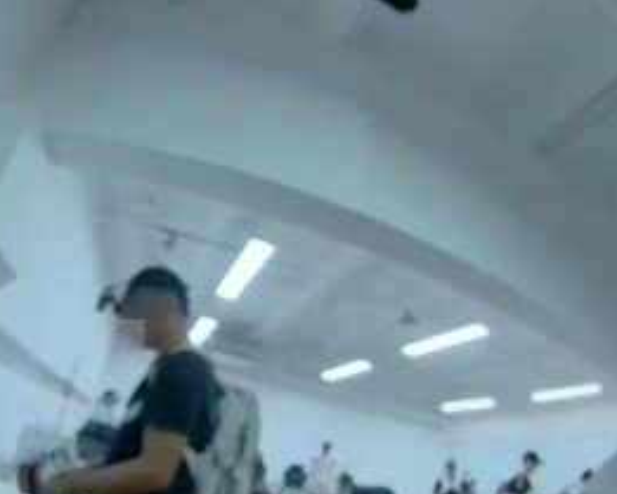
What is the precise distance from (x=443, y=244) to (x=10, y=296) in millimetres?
2072

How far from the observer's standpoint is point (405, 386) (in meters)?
5.524

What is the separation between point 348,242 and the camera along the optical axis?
5.655 feet

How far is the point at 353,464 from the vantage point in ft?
14.393

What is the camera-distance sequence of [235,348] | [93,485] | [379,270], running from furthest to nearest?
[235,348] → [379,270] → [93,485]

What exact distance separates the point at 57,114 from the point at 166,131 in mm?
421

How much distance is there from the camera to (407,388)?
5498 millimetres

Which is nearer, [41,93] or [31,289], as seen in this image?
[41,93]

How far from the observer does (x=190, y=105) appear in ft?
4.703

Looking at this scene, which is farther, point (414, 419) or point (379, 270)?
point (414, 419)

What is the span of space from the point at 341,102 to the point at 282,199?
68.1cm

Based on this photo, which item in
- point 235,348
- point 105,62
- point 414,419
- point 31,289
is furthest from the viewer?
point 414,419

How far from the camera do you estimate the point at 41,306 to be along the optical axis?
5.810 feet

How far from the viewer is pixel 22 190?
3.294 ft

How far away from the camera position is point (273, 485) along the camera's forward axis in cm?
380.9

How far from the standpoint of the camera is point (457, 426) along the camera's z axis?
5.286m

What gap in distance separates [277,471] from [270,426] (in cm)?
59.6

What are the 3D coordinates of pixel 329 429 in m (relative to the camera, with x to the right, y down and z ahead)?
(0.409, 2.371, 4.485)

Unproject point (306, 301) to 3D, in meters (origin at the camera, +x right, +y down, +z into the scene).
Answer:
(-0.014, 0.629, 4.318)

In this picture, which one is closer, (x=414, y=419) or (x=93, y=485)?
(x=93, y=485)

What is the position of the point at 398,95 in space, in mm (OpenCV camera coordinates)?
(522, -849, 2156)

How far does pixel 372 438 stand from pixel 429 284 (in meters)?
2.399

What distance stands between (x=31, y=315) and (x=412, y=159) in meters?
2.228
